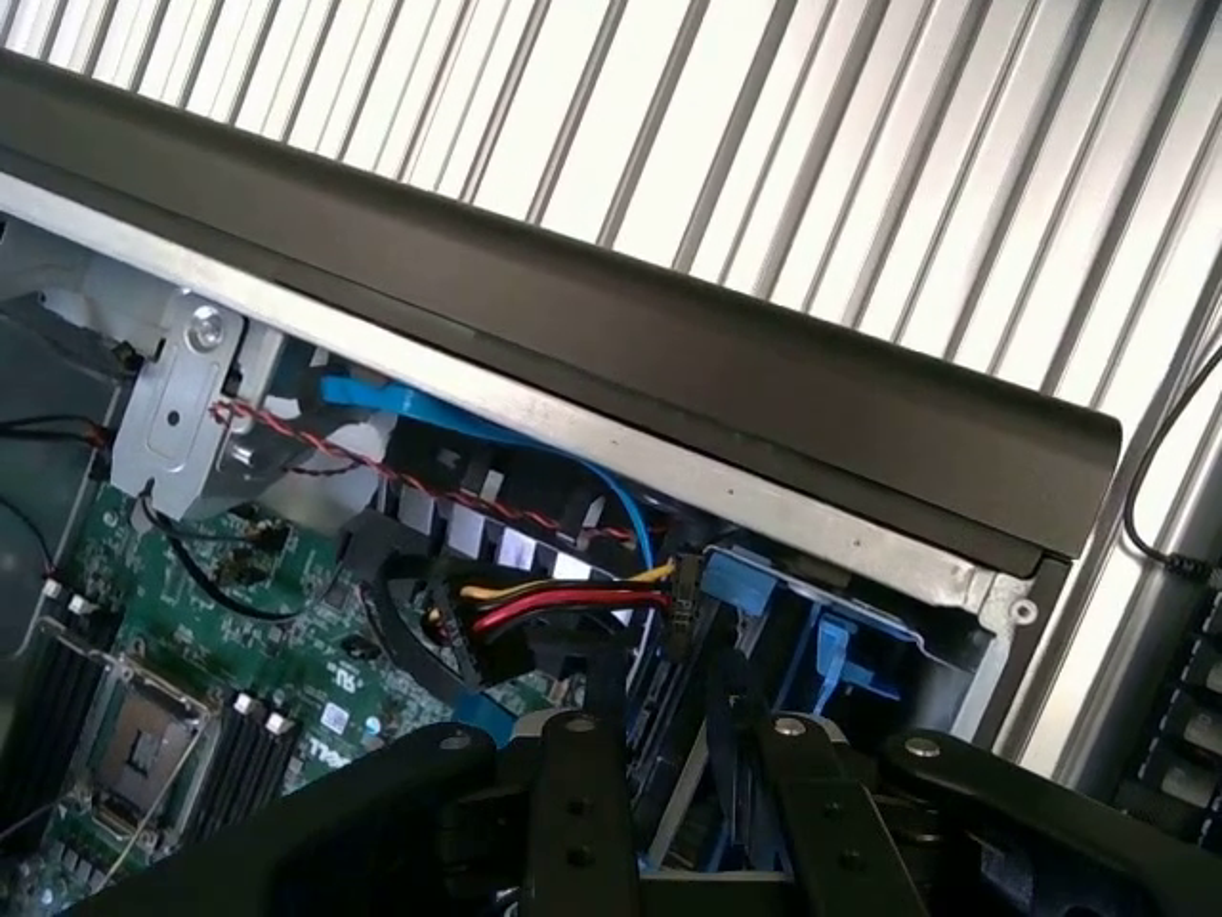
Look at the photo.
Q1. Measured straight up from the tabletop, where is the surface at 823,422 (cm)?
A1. 17.4

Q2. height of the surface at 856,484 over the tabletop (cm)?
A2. 17.3

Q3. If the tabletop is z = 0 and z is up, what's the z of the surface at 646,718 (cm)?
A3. 15.1

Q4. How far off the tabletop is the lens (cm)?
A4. 33.6

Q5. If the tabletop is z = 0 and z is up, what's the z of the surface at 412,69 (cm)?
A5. 0.0

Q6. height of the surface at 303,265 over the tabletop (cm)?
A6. 17.1

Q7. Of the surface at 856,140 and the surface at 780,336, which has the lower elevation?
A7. surface at 856,140

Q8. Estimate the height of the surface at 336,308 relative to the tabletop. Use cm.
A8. 16.9

